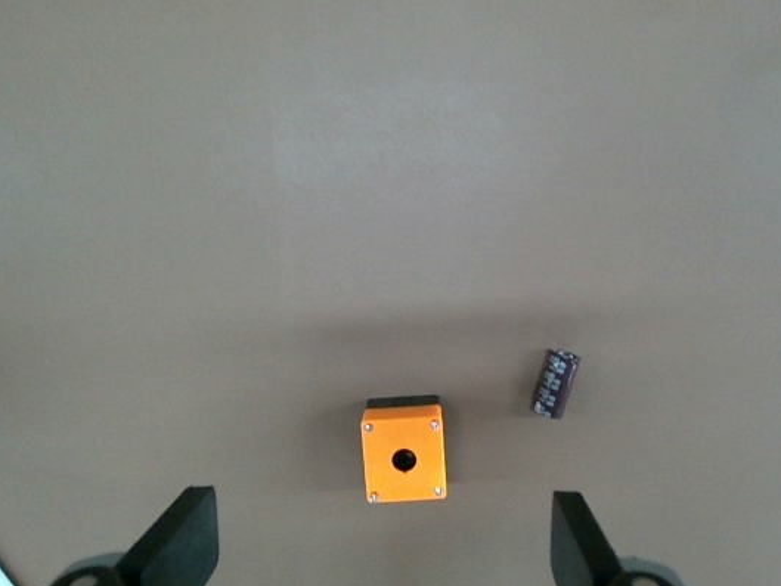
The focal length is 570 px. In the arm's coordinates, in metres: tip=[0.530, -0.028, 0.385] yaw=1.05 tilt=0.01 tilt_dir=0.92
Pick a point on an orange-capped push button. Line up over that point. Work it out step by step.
Orange-capped push button: pixel (402, 428)
Going straight down, the gripper lands at: (409, 312)
Gap right in the image ≈ -0.006 m
Gap up in the image ≈ -0.096 m
Image right, in the arm's axes = (cos(yaw), sin(yaw)) = (cos(1.05), sin(1.05)) = (0.498, 0.867)
Image up, in the arm's axes = (-sin(yaw), cos(yaw)) = (-0.867, 0.498)
Move = gap right × image right + gap up × image up = -0.006 × (0.498, 0.867) + (-0.096) × (-0.867, 0.498) = (0.080, -0.053) m
Goal = tip + move = (0.530, -0.028) + (0.080, -0.053) = (0.610, -0.081) m
Length of the move = √(0.080² + (-0.053)²) = 0.096 m
Lined up already (within 0.02 m)? 0.096 ≥ 0.02, so no
